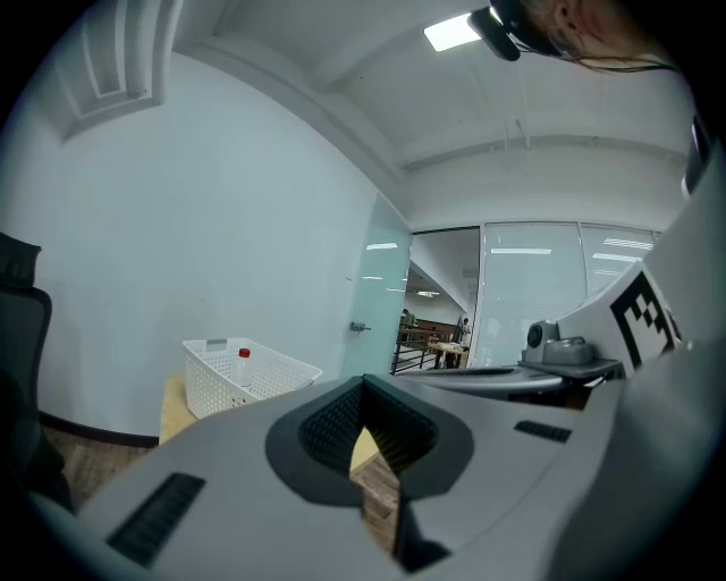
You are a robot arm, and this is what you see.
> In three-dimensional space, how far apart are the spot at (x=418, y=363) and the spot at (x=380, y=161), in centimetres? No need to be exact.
419 centimetres
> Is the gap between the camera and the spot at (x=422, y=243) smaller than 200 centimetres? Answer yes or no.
no
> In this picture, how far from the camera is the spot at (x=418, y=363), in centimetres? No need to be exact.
391 centimetres
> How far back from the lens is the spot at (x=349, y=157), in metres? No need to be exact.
1.70 metres
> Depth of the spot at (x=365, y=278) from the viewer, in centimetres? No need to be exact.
160 centimetres
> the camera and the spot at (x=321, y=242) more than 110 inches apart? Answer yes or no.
no
